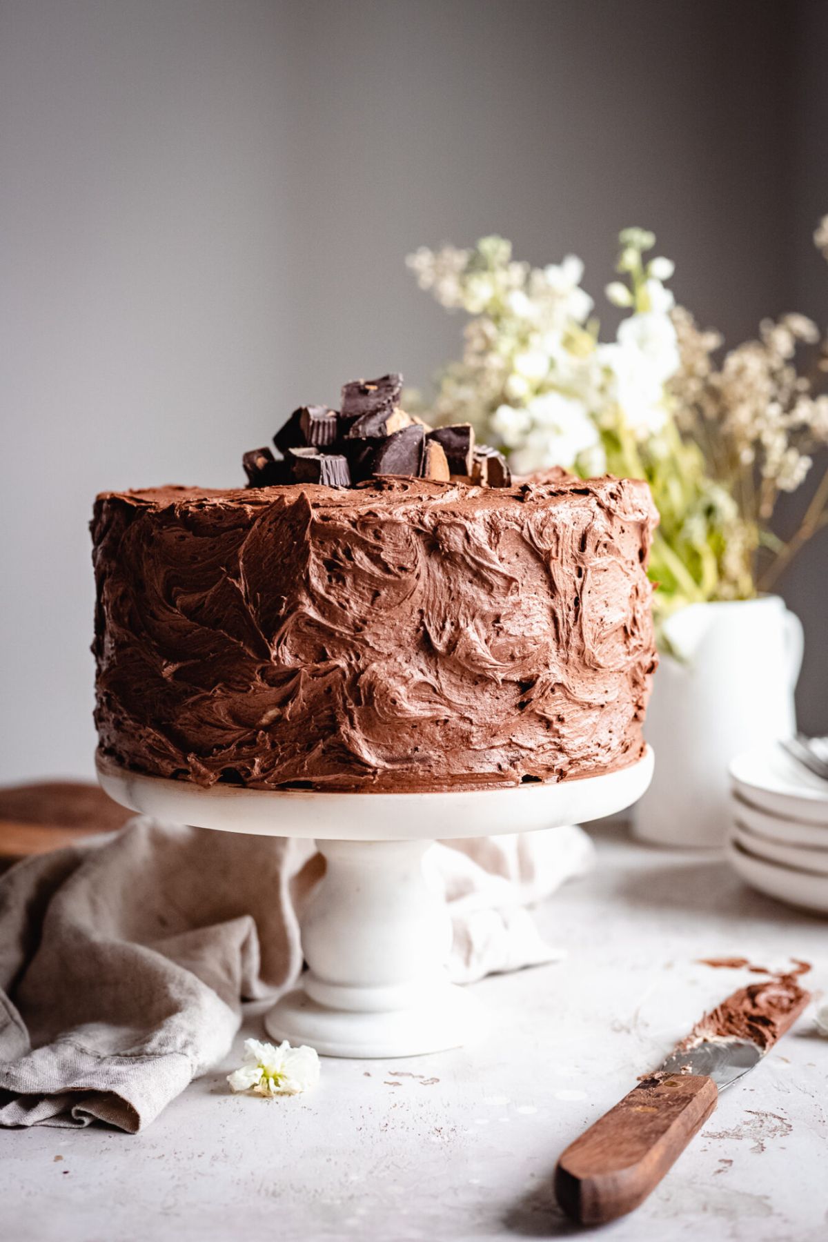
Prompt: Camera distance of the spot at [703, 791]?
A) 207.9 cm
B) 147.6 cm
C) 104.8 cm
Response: C

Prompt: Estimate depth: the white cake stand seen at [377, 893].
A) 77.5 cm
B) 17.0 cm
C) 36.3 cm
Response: A

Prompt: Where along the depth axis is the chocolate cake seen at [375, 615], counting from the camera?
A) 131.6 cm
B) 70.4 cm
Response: B

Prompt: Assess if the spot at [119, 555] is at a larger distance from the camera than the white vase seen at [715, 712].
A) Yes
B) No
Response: B

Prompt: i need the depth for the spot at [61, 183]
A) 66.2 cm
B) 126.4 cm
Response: B

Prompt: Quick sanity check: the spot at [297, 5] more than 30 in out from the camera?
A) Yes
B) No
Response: A

